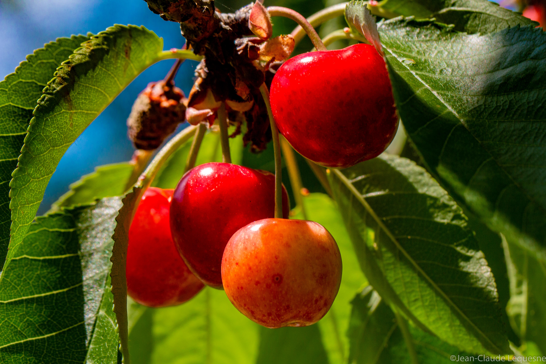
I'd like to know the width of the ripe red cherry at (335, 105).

around 2.1 cm

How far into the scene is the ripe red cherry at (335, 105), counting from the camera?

around 10.3 cm

